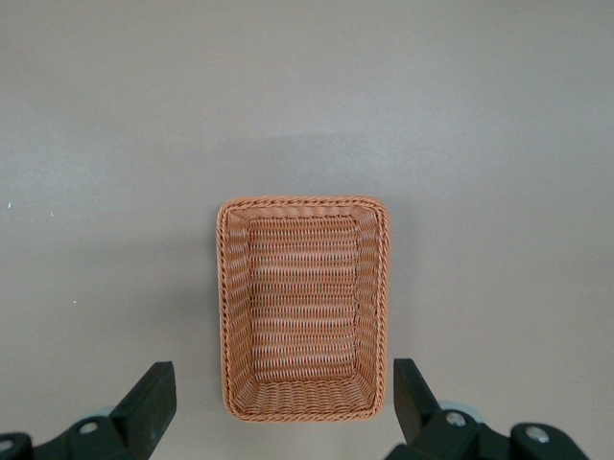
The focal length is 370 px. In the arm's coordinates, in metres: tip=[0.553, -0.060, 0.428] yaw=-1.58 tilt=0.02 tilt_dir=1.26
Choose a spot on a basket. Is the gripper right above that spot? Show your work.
Basket: pixel (303, 259)
Where the gripper would land: (306, 240)
Offset right in the image ≈ -0.006 m
Offset up in the image ≈ -0.031 m
Image right, in the arm's axes = (cos(yaw), sin(yaw)) = (cos(-1.58), sin(-1.58)) = (-0.009, -1.000)
Image up, in the arm's axes = (-sin(yaw), cos(yaw)) = (1.000, -0.009)
Move = offset right × image right + offset up × image up = -0.006 × (-0.009, -1.000) + (-0.031) × (1.000, -0.009) = (-0.031, 0.006) m
New position = tip + move = (0.553, -0.060) + (-0.031, 0.006) = (0.522, -0.054) m
Distance to move = √((-0.031)² + 0.006²) = 0.032 m
Lined up (within 0.02 m)? 0.032 ≥ 0.02, so no
